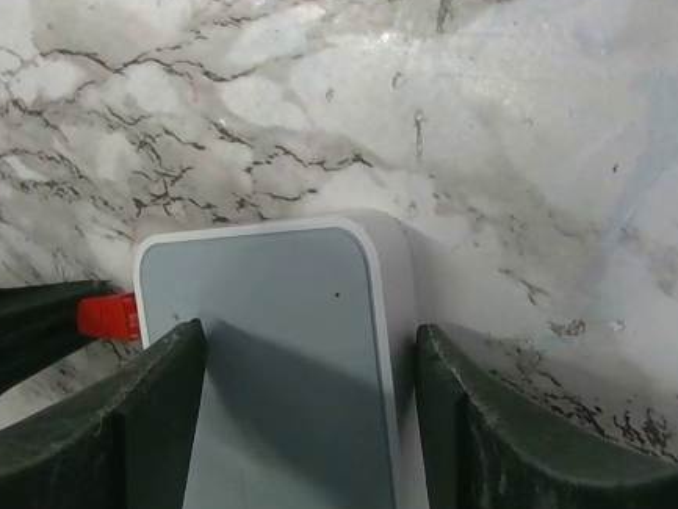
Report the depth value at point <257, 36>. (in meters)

Estimated at 0.163 m.

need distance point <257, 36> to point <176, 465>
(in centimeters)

Best guess: 10.9 cm.

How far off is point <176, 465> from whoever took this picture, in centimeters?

Close to 12.2 cm.

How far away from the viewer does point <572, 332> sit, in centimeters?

13.7 cm or so.

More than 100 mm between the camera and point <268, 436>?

yes

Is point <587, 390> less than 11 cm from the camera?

no

